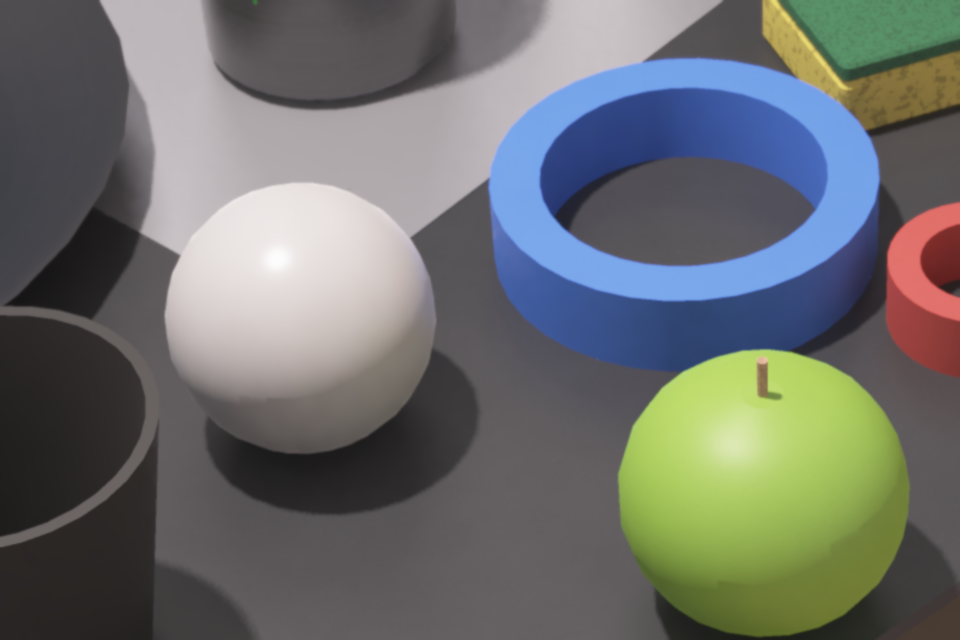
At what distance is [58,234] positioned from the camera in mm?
800

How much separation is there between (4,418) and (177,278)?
5.9cm

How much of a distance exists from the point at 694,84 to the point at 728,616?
0.647 ft

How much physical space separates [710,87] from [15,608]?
0.884 feet

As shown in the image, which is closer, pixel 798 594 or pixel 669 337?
pixel 798 594

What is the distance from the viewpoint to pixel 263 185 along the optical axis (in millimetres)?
849

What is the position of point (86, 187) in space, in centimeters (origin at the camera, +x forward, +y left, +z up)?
(81.6, 10.5, 3.5)

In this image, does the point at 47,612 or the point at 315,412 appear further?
the point at 315,412

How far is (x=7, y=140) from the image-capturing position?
85.6cm

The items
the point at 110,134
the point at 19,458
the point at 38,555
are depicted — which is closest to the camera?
the point at 38,555

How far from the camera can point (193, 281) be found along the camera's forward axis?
28.92 inches

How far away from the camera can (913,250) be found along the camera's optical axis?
78.2cm

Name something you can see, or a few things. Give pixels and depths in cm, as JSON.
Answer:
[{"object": "ball", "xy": [300, 318], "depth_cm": 72.2}]

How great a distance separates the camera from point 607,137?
0.837m

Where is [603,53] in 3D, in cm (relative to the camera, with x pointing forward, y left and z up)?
(88.6, -3.6, 7.7)

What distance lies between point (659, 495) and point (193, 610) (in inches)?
4.81

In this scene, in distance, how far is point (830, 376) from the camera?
27.22 inches

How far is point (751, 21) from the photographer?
89.4cm
